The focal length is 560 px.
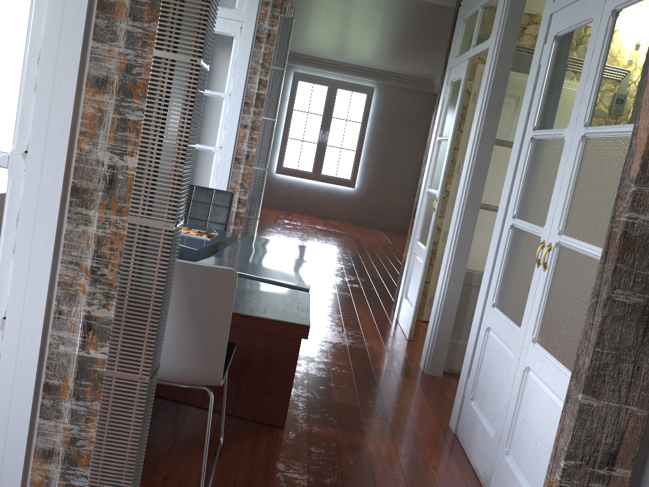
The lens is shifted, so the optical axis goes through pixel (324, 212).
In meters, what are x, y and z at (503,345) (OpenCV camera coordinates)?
(0.83, 0.62, 2.59)

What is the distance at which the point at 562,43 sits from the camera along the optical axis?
8.44 ft

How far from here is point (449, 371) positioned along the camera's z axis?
3847 mm

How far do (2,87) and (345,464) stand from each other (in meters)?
2.00

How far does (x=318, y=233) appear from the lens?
899 centimetres

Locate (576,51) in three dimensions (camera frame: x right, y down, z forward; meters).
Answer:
(1.08, -0.69, 2.41)

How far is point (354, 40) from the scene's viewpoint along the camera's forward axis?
8.43m

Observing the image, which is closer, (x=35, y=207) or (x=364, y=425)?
(x=35, y=207)

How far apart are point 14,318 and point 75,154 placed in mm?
443

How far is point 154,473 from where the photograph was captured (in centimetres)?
216

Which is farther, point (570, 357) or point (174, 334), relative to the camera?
point (570, 357)

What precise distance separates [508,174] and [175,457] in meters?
2.04

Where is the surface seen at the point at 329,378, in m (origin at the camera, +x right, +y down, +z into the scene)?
(0.03, 1.00, 3.36)

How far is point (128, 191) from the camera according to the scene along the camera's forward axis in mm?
1374

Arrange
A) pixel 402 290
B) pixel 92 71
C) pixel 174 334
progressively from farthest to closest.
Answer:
pixel 402 290 > pixel 174 334 > pixel 92 71

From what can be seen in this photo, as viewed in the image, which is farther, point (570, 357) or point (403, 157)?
point (403, 157)

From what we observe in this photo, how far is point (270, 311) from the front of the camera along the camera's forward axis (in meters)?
2.27

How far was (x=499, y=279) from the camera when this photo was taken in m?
2.78

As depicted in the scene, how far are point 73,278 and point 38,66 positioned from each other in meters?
0.52

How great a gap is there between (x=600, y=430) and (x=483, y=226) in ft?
7.98

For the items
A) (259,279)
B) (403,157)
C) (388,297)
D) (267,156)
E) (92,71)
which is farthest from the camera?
(403,157)

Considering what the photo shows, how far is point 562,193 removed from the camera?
226 centimetres

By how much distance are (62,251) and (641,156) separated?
1.41 metres
